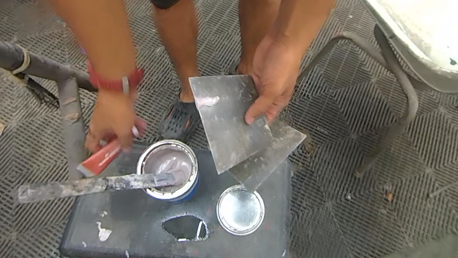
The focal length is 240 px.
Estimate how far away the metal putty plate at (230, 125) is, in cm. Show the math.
Edges: (195, 76), (225, 171)
Physical span ≈ 15.1 cm
Span in the image = √((225 - 195)² + (171 - 76)²) = 100 px
Depth = focal length · physical span / span in the image = 240 · 15.1 / 100 = 36.2 cm
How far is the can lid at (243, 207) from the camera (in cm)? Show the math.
Edges: (239, 184), (239, 235)
Physical span ≈ 10.9 cm
Span in the image = 235 - 184 = 51 px
Depth = focal length · physical span / span in the image = 240 · 10.9 / 51 = 51.3 cm
